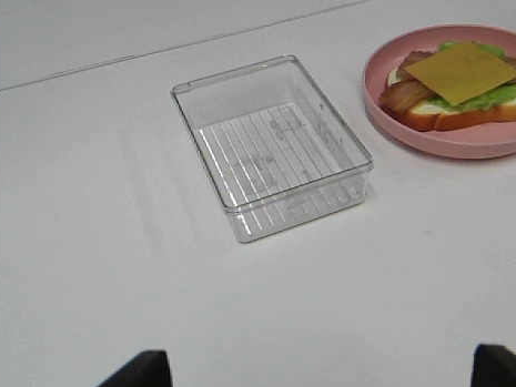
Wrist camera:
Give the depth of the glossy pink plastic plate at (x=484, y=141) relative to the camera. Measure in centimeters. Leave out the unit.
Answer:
53.8
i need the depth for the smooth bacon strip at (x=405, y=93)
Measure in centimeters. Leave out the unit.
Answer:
55.3
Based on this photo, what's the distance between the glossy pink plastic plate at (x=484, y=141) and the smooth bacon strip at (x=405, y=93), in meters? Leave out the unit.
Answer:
0.092
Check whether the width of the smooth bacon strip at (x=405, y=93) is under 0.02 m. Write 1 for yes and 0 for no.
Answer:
0
